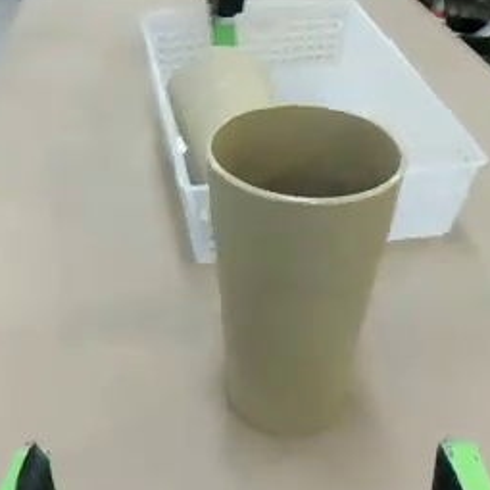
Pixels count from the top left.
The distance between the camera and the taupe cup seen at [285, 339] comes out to 31.2 cm.
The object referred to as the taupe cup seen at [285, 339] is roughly 16.6 cm long.
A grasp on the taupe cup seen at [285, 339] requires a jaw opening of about 6.9 cm.
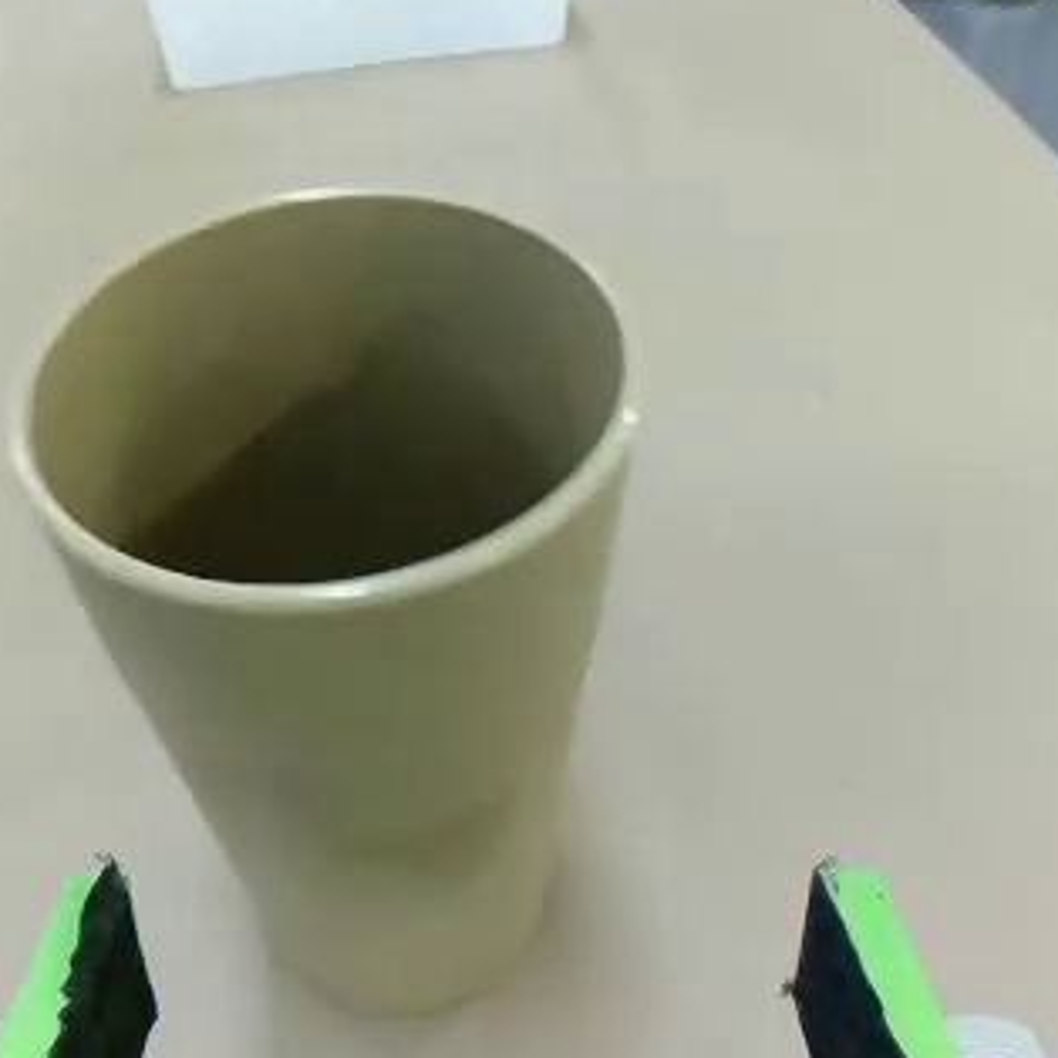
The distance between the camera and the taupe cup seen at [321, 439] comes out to 21.9 cm.
